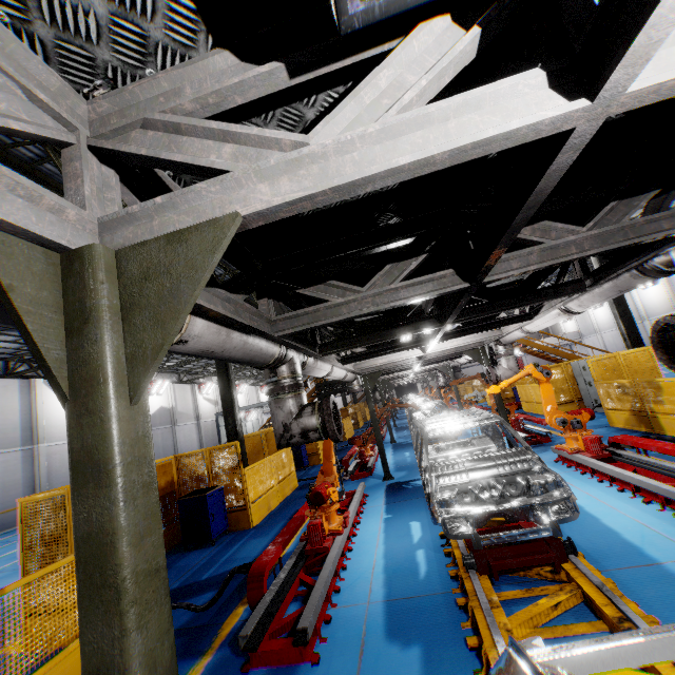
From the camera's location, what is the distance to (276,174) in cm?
134

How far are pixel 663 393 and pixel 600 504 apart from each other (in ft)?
16.1

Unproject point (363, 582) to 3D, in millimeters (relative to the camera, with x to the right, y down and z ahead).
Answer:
(384, 3647, 5020)

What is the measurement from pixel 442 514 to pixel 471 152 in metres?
4.42

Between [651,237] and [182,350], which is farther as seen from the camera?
[651,237]

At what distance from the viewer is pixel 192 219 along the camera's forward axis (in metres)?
1.39

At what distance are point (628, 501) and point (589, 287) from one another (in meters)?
3.88

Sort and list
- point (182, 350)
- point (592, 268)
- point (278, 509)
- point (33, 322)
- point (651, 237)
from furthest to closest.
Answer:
point (592, 268)
point (278, 509)
point (651, 237)
point (182, 350)
point (33, 322)

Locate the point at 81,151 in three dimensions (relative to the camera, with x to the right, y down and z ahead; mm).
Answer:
(-1090, -793, 1438)

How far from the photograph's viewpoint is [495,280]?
3070mm

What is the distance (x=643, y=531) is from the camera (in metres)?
4.73

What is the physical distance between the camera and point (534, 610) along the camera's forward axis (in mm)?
3455

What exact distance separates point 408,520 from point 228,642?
3934 millimetres

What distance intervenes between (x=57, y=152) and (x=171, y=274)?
28.6 ft

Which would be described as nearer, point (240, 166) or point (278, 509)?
point (240, 166)

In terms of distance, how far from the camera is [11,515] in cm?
1748

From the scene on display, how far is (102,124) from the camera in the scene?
1.56 m

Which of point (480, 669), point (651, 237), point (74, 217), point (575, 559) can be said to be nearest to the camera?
point (74, 217)

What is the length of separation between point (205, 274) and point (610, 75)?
1.46 meters

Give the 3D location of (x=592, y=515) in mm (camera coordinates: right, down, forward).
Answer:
(4151, 2896, 5500)

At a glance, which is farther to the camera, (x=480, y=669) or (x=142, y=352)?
(x=480, y=669)

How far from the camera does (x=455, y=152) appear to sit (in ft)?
3.98

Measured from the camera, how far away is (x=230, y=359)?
3.10 meters
